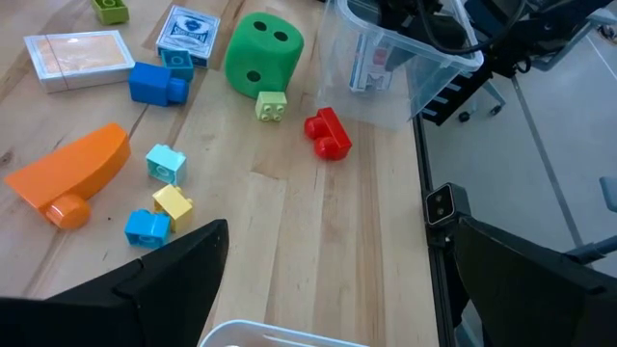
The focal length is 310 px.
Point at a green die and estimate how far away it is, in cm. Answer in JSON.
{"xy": [262, 52], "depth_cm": 35.9}
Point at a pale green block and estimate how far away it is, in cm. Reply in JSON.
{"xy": [271, 104], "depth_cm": 38.3}
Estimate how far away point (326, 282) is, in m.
0.318
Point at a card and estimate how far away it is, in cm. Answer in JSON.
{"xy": [78, 56], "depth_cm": 33.9}
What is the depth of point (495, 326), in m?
0.085
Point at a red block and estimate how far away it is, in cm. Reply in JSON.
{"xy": [328, 133], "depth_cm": 39.4}
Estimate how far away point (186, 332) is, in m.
0.078
